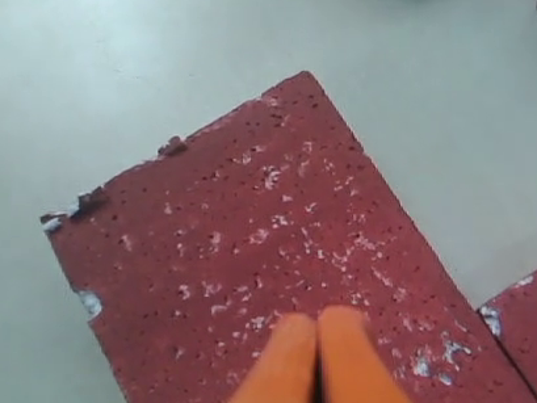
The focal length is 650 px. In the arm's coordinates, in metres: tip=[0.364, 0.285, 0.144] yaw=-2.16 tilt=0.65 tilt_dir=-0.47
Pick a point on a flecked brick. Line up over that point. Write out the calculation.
Flecked brick: at (259, 256)
Going straight down, the gripper lands at: (346, 373)
Gap right in the image ≈ -0.031 m
Gap up in the image ≈ 0.039 m
Image right, in the arm's axes = (cos(yaw), sin(yaw)) = (cos(-2.16), sin(-2.16)) = (-0.556, -0.831)
Image up, in the arm's axes = (-sin(yaw), cos(yaw)) = (0.831, -0.556)
Move = gap right × image right + gap up × image up = -0.031 × (-0.556, -0.831) + 0.039 × (0.831, -0.556) = (0.050, 0.004) m
Goal = tip + move = (0.364, 0.285) + (0.050, 0.004) = (0.414, 0.289) m
Length of the move = √(0.050² + 0.004²) = 0.050 m
Lined up before moving (within 0.02 m)? 0.050 ≥ 0.02, so no
